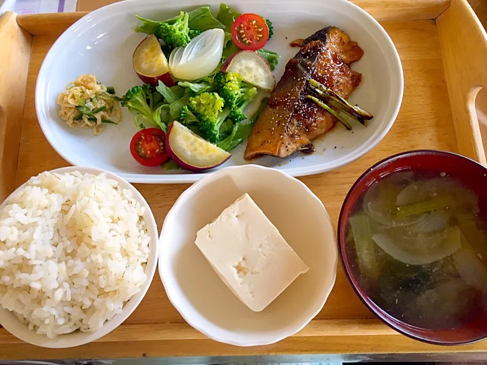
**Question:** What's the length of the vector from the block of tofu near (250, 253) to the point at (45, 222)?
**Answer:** 13.1 centimetres

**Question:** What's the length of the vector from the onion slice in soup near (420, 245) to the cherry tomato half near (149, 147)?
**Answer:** 21.2 centimetres

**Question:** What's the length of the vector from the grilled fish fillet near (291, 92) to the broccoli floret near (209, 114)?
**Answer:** 6.9 centimetres

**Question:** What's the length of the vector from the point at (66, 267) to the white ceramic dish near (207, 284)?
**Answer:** 9.5 centimetres

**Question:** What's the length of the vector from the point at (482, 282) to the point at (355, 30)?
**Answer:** 22.3 centimetres

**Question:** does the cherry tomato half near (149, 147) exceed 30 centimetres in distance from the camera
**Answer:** yes

